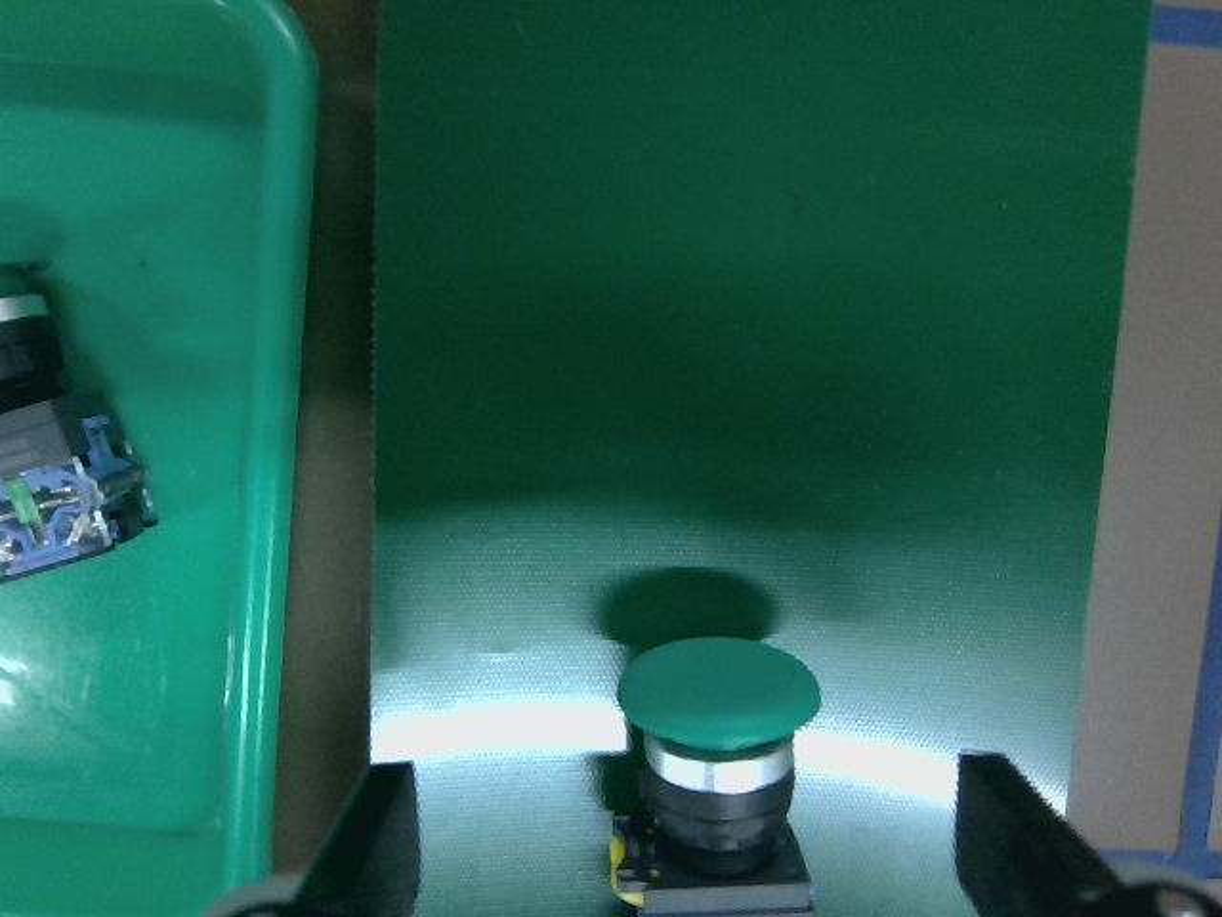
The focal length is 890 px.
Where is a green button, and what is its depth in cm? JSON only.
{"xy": [707, 692], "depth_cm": 16.8}
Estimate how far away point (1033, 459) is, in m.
0.184
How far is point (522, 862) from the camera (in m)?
0.192
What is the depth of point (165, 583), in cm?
24.6
